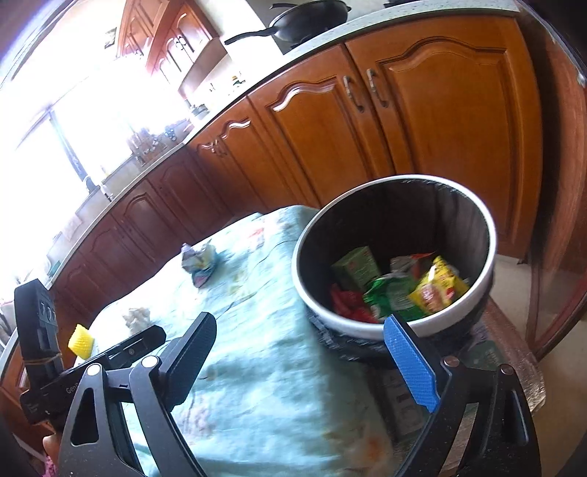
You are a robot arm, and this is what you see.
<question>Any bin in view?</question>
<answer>yes</answer>
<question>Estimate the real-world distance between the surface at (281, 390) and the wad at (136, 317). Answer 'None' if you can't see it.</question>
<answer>approximately 0.306 metres</answer>
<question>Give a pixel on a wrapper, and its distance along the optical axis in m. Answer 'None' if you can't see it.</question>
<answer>(200, 262), 0.330 metres</answer>
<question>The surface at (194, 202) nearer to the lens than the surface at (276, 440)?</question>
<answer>no</answer>
